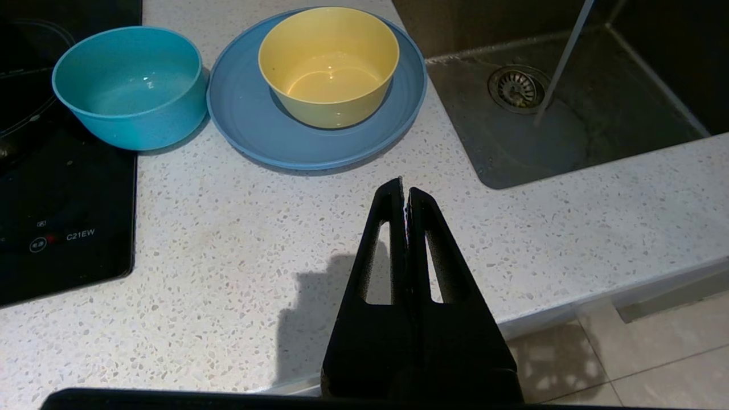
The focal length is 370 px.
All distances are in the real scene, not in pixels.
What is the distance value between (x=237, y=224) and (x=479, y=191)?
0.658 ft

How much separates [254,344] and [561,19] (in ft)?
2.486

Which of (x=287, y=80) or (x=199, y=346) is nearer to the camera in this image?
(x=199, y=346)

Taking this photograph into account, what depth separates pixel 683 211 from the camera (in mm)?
294

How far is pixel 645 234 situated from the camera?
11.24 inches

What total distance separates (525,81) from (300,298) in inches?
23.55

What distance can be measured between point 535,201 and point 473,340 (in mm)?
256

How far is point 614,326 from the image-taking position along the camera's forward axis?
1063 millimetres

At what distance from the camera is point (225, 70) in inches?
13.40

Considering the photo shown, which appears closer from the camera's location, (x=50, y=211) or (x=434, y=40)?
(x=50, y=211)

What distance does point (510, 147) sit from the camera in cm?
59.5

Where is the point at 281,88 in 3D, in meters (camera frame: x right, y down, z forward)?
(-0.078, -0.112, 0.339)

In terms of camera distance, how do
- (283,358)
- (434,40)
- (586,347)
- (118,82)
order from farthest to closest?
(586,347), (434,40), (118,82), (283,358)

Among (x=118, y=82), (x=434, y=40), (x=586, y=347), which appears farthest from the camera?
(x=586, y=347)

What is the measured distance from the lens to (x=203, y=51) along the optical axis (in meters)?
0.388

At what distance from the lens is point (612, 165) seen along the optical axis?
1.037ft

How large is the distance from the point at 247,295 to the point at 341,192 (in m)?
0.109

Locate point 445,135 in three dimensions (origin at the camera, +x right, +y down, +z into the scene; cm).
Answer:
(7.3, -6.9, 33.8)

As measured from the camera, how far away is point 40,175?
0.314 m

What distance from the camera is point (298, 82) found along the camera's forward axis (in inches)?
13.96

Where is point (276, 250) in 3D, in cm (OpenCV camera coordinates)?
(-6.9, 3.2, 28.4)

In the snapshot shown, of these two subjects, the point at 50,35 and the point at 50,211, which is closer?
the point at 50,211
